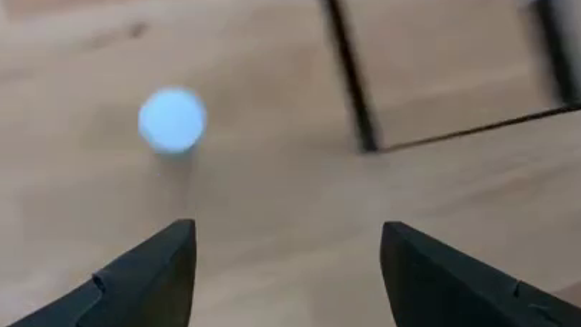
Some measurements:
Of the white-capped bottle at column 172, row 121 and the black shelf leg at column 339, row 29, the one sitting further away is the black shelf leg.
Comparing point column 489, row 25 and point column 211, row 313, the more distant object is point column 489, row 25.
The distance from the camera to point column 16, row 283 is 228 millimetres.
